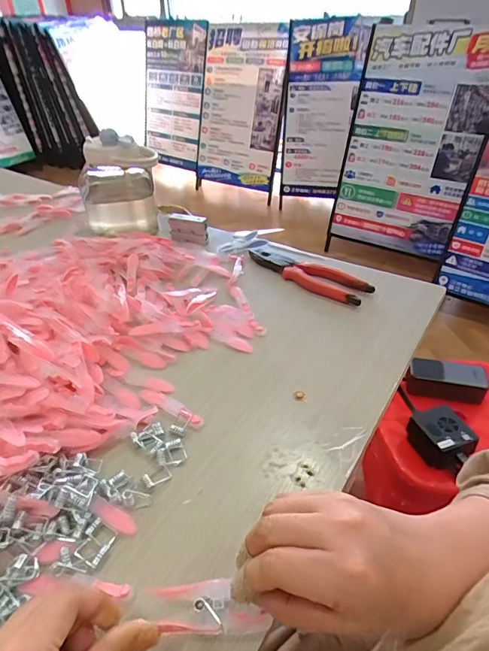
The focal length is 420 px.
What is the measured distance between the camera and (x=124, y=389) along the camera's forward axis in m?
0.411

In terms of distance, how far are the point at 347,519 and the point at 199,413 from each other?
0.628 ft

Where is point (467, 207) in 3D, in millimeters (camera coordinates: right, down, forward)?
(767, -407, 1453)

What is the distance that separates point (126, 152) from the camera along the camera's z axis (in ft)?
1.951

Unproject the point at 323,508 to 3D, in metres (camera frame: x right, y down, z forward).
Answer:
(0.044, 0.101, 0.233)

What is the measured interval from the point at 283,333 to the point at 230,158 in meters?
2.228

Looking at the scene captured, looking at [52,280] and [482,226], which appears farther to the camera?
[482,226]

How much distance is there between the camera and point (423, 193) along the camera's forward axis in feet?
5.584

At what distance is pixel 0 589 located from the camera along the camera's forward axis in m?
0.277

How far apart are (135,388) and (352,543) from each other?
0.264 metres

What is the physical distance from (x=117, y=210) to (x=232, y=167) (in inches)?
77.69

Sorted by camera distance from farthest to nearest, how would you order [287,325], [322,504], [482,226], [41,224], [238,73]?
[238,73] > [482,226] > [41,224] > [287,325] > [322,504]

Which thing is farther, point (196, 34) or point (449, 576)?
point (196, 34)

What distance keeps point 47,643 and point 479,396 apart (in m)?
0.700

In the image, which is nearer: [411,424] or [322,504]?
[322,504]

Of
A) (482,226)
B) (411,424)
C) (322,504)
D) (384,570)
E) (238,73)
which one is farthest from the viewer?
(238,73)

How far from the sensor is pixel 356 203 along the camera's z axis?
5.885ft

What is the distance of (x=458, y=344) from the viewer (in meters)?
1.415

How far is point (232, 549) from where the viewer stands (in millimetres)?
297

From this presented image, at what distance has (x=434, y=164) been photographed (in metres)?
1.660

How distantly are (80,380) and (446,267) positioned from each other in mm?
1472

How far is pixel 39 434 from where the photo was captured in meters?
0.337

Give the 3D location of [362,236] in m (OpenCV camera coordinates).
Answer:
(0.515, -0.388, 1.838)
